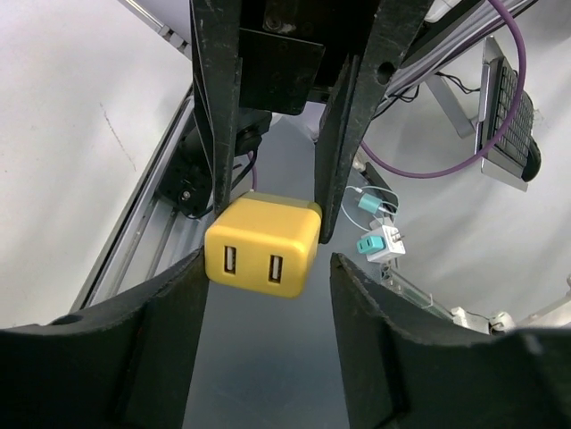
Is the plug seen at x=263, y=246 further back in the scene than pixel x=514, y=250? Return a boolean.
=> false
